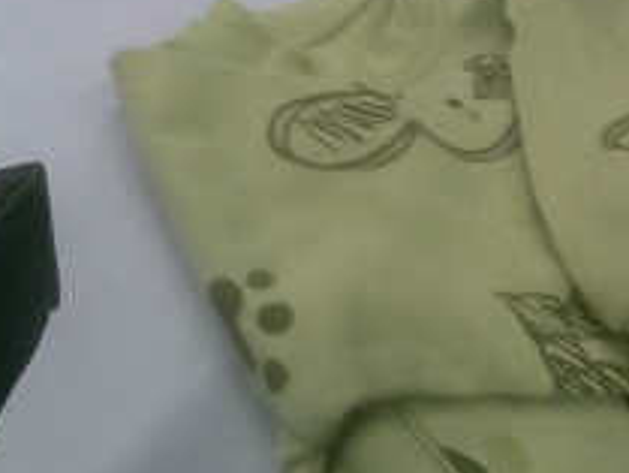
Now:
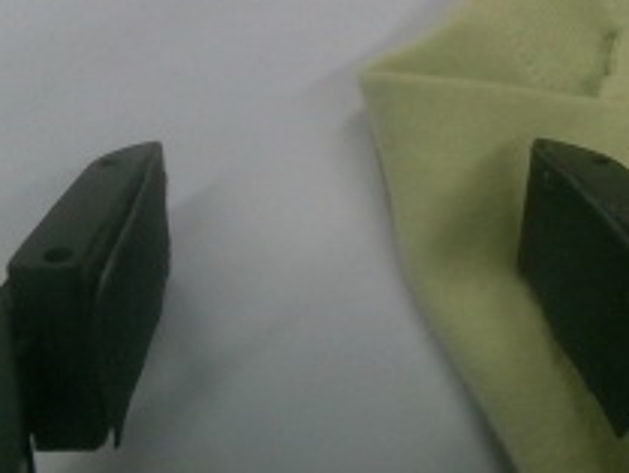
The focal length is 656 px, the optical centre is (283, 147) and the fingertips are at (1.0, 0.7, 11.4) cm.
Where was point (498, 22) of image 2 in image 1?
[196, 40]
